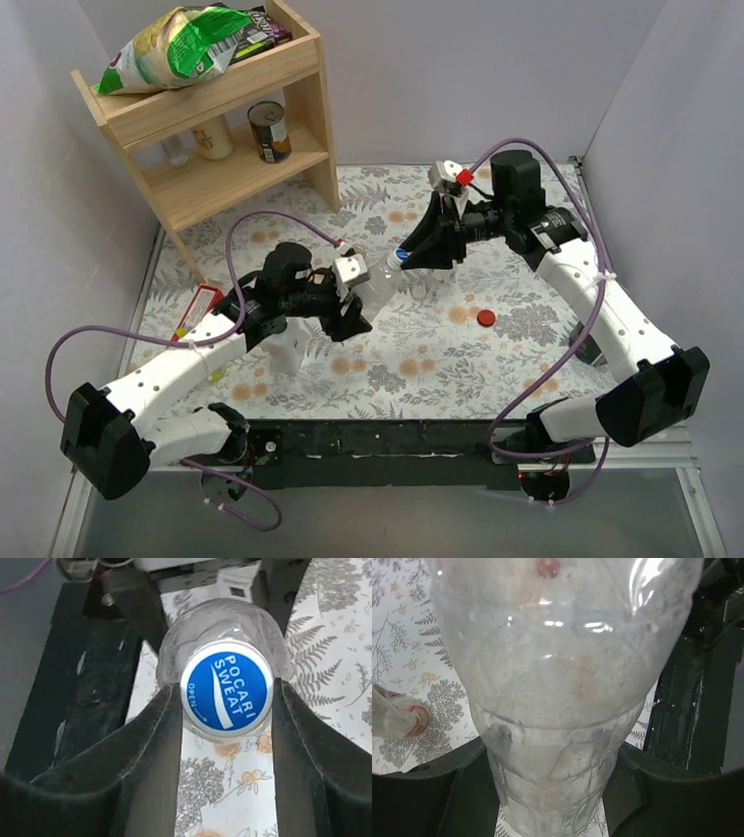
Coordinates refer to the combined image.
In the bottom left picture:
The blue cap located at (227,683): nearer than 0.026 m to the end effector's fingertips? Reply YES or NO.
YES.
